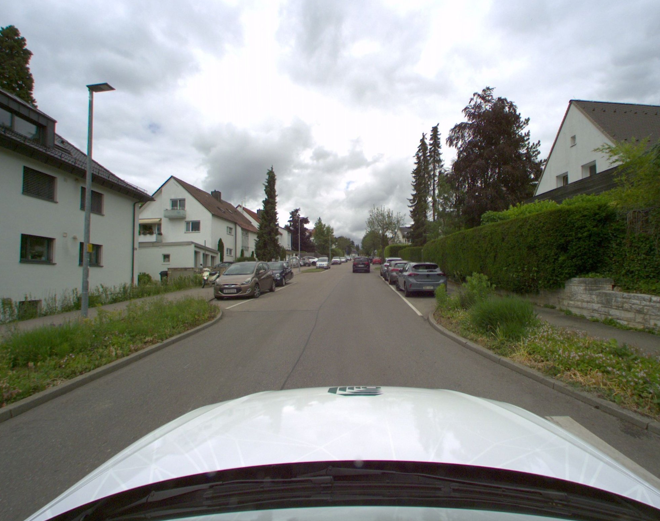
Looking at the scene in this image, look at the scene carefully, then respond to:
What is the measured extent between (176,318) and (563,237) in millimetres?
9979

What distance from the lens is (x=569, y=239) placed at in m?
8.18

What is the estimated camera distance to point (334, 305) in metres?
10.7

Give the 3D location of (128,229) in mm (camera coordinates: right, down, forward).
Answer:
(-12155, -1872, 20587)

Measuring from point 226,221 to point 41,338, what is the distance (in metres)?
37.8

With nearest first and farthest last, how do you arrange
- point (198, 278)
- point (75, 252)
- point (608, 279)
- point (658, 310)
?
point (658, 310) < point (608, 279) < point (75, 252) < point (198, 278)

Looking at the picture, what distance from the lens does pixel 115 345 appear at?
574cm

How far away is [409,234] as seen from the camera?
45.9 m

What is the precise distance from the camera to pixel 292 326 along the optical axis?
7793 mm

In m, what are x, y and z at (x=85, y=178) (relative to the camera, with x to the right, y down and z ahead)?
(-6.05, -2.01, 8.51)

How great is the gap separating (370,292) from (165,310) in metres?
9.18

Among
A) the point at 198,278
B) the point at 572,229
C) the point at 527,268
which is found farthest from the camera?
the point at 198,278

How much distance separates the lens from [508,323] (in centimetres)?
570

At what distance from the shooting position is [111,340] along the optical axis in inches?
231

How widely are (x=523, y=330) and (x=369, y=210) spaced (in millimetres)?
35532

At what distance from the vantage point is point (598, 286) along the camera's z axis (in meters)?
7.41

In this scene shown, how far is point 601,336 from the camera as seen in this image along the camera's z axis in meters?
5.99

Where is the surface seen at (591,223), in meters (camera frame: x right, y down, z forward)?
(6.65, -0.93, 7.82)

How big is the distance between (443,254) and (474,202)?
1548 centimetres

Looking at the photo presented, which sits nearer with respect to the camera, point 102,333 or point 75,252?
point 102,333

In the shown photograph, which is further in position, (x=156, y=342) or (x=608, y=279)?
(x=608, y=279)

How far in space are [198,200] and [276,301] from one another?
30.7 metres

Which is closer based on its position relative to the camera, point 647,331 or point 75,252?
point 647,331
